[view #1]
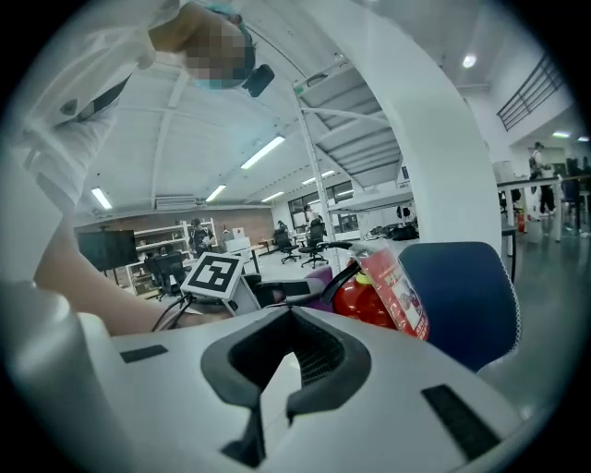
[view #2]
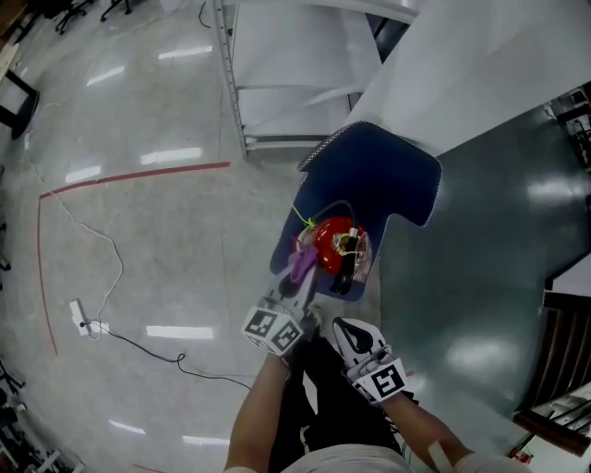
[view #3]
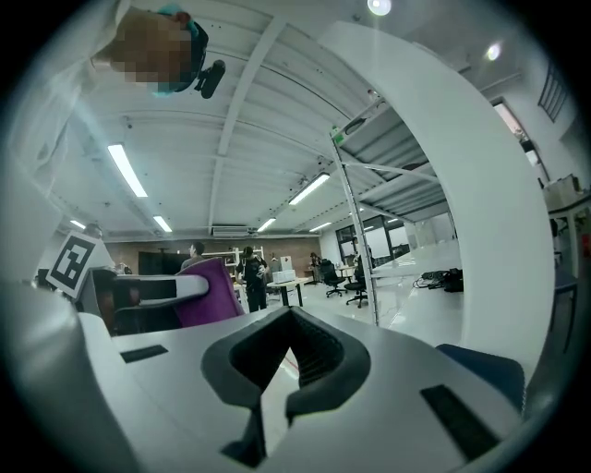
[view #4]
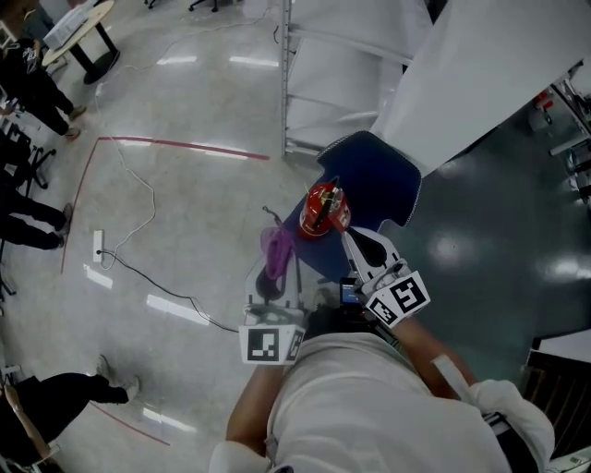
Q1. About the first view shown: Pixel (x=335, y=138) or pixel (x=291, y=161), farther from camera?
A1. pixel (x=291, y=161)

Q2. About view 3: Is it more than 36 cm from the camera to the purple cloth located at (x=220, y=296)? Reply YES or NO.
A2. NO

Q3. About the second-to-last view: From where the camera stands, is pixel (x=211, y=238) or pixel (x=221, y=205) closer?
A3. pixel (x=221, y=205)

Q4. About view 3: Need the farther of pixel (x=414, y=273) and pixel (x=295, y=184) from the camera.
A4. pixel (x=295, y=184)

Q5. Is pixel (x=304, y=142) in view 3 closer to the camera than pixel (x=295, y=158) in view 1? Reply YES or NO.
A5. YES

